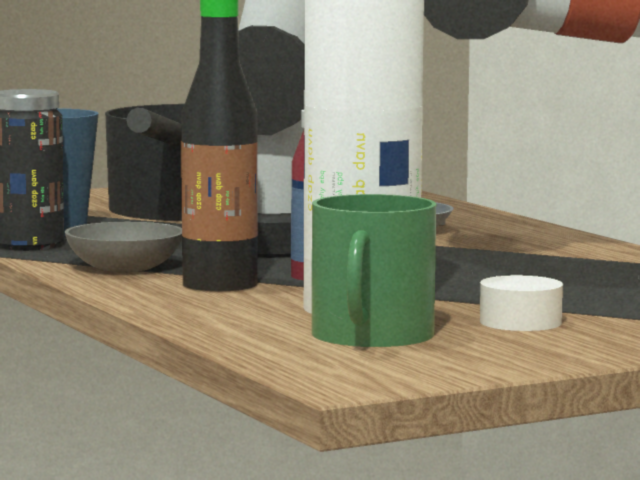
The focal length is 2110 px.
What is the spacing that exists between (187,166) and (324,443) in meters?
0.41

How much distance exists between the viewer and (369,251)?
1.46 metres

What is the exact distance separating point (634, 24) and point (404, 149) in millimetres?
265

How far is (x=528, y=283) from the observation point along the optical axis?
154.7cm

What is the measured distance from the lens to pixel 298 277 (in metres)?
1.71

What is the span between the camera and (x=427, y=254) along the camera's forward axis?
1477 mm

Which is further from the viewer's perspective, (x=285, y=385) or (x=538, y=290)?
(x=538, y=290)

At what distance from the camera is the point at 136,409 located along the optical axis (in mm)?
4612

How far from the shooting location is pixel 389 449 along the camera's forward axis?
4.30 meters

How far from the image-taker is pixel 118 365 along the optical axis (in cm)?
503.0

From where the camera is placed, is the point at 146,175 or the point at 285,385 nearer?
the point at 285,385

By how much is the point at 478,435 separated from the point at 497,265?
0.72 m

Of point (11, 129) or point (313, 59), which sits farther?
point (11, 129)

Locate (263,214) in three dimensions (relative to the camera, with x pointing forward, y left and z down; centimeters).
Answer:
(181.8, 4.9, -2.2)

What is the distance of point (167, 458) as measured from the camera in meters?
4.22

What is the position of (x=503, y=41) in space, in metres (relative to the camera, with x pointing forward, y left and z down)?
(2.362, -0.205, -0.222)

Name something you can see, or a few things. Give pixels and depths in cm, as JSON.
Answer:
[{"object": "jar", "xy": [31, 170], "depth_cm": 181.7}, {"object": "cylinder", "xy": [521, 303], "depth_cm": 152.1}]

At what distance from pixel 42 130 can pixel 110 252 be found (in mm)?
164
